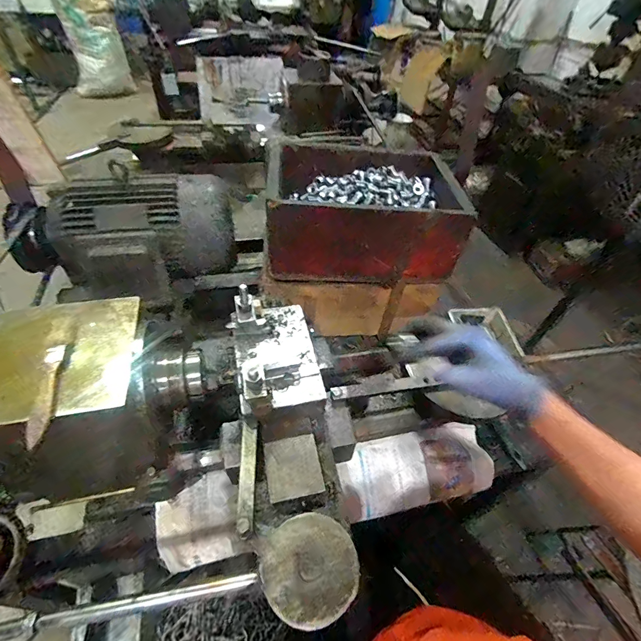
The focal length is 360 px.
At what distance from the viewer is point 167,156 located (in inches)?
48.30

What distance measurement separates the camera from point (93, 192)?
61.6 centimetres

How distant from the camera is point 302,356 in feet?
1.728

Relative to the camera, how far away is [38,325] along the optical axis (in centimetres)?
40.1

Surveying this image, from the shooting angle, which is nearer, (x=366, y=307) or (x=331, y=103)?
(x=366, y=307)

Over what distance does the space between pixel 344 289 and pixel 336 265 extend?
67 millimetres

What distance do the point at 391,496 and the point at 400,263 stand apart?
0.397 meters

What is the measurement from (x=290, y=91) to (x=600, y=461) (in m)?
1.250

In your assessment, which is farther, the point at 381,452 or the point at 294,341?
the point at 381,452

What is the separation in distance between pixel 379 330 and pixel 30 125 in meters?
0.795

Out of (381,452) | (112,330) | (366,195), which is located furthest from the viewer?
(366,195)

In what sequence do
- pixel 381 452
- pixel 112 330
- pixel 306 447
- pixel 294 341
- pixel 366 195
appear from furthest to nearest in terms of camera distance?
pixel 366 195, pixel 381 452, pixel 294 341, pixel 306 447, pixel 112 330

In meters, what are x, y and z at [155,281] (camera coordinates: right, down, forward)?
(-0.284, -0.067, 0.622)

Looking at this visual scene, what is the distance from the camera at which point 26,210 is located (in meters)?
0.646

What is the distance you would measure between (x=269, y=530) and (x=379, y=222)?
1.530 ft

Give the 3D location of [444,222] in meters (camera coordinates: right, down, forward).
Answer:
(0.204, -0.162, 0.598)

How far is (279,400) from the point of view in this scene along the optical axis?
1.575 feet

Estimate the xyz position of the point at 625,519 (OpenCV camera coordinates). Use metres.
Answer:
(0.286, 0.187, 0.339)

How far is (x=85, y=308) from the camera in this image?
423 millimetres

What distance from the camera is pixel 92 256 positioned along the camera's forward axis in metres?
0.573

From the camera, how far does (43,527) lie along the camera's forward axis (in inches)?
20.26

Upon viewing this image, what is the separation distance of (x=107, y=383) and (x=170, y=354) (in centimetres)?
28.6
